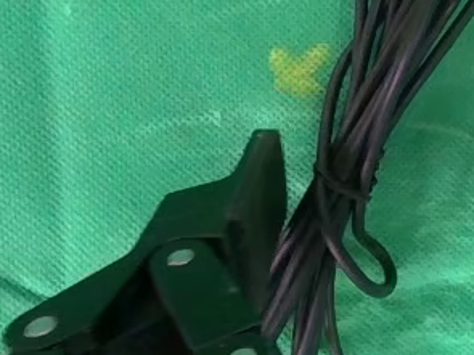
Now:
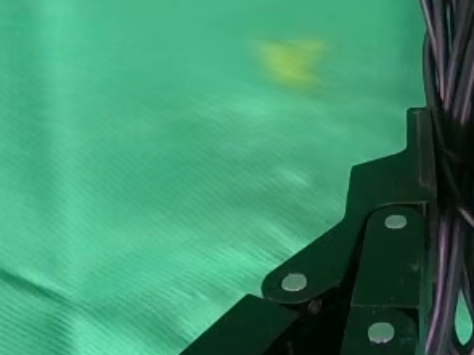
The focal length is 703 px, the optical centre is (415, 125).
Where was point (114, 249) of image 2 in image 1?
hidden
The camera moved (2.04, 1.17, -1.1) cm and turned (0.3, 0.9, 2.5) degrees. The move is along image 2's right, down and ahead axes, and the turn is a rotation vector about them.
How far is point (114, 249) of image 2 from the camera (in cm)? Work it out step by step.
Match in image 1: hidden, so can't triangulate
Depth: about 18.5 cm
